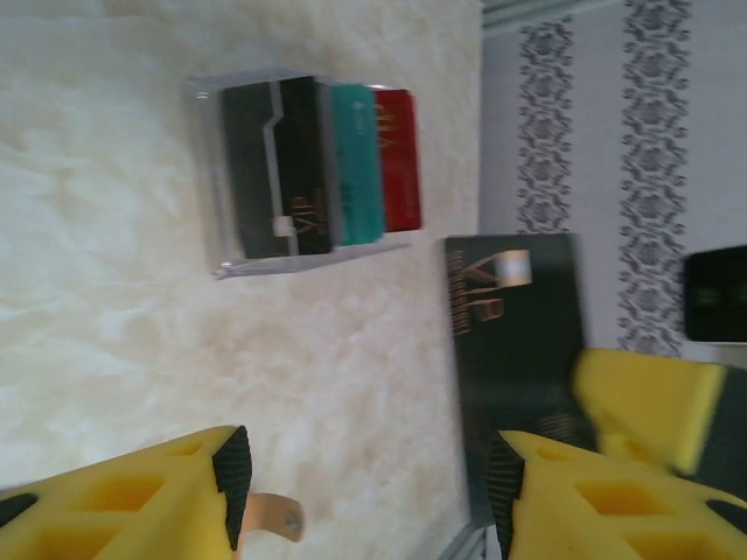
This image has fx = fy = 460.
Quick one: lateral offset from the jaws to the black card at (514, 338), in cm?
right by 4.5 centimeters
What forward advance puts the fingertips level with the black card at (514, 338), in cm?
about 5.3 centimeters
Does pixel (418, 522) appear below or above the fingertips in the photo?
below
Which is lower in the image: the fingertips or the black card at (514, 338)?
the fingertips
